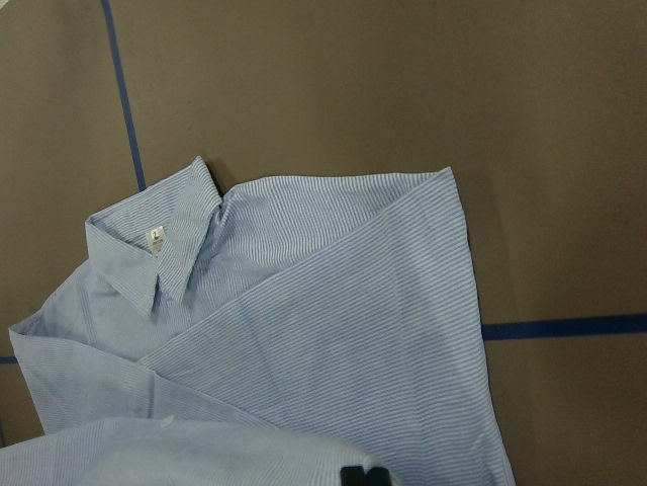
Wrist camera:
The camera is separated from the spot at pixel x=87, y=78 by 44.1 centimetres.
In terms of distance to the camera, between the spot at pixel x=87, y=129 and the spot at pixel x=244, y=324 the larger belongs to the spot at pixel x=87, y=129.
The straight-line distance between the spot at pixel x=311, y=134 and the spot at pixel x=505, y=128 is 12.7 centimetres.
As for the spot at pixel x=17, y=330 and the spot at pixel x=612, y=153, the farther away is the spot at pixel x=17, y=330.
Of the spot at pixel x=505, y=128 and the spot at pixel x=311, y=134, the more distant from the viewpoint is the spot at pixel x=311, y=134.
The estimated distance from the spot at pixel x=17, y=330 to the spot at pixel x=244, y=324 is 36.2 centimetres.
The Euclidean distance from the spot at pixel x=612, y=153 to the spot at pixel x=87, y=78 measures 43.6 centimetres.
